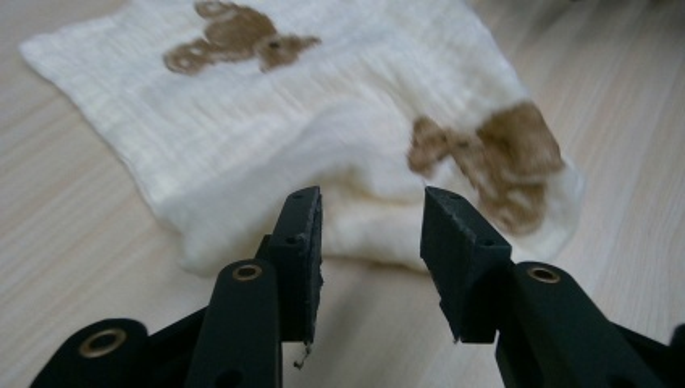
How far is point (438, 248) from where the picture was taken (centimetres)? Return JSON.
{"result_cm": 9.0}
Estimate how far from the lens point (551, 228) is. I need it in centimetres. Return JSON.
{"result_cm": 14.7}
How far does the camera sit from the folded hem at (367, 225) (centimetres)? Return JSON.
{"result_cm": 14.3}
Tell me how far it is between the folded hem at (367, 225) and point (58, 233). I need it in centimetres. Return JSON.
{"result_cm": 13.0}
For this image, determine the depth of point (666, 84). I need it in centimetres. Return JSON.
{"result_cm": 18.9}
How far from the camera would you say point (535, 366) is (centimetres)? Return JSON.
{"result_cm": 5.9}
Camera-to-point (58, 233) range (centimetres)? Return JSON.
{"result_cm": 14.7}
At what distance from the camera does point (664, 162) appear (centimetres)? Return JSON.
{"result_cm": 16.6}
